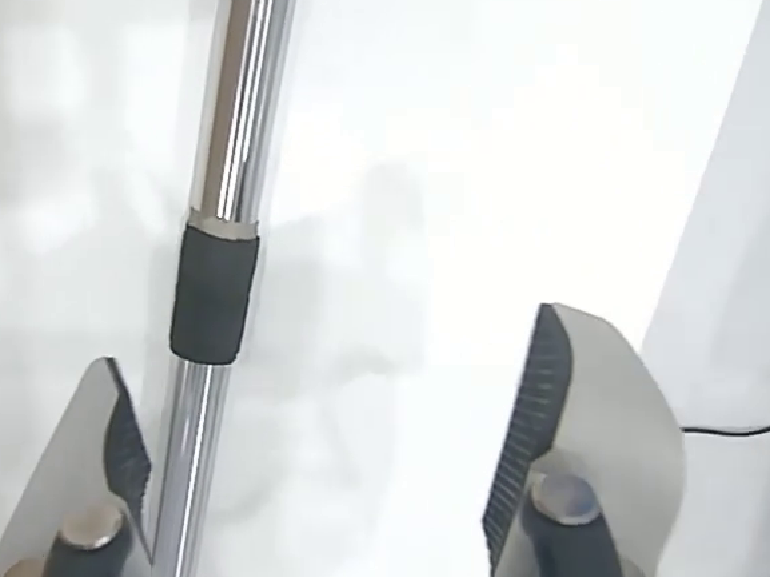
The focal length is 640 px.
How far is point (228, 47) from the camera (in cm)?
14.1
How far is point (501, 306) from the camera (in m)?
0.19
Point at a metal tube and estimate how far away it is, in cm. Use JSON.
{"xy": [254, 18], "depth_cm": 13.7}
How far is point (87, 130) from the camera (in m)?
0.15
